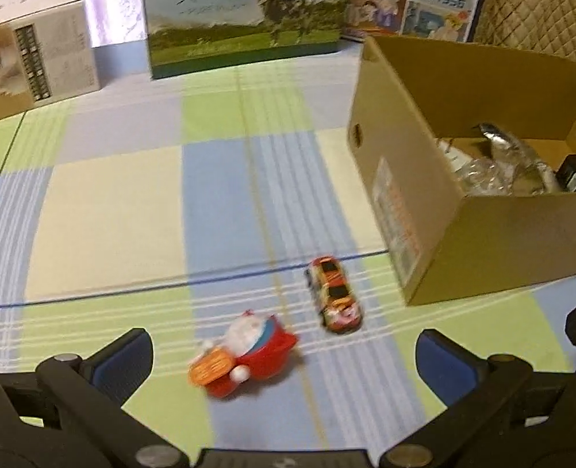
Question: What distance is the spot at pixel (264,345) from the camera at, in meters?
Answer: 0.261 m

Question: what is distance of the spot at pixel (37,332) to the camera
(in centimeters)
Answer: 29.2 cm

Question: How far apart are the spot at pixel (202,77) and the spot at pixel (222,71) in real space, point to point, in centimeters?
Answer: 3.0 cm

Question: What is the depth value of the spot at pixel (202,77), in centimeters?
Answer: 52.4 cm

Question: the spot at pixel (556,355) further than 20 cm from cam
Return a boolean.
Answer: true

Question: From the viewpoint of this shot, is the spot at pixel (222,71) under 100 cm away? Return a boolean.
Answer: true

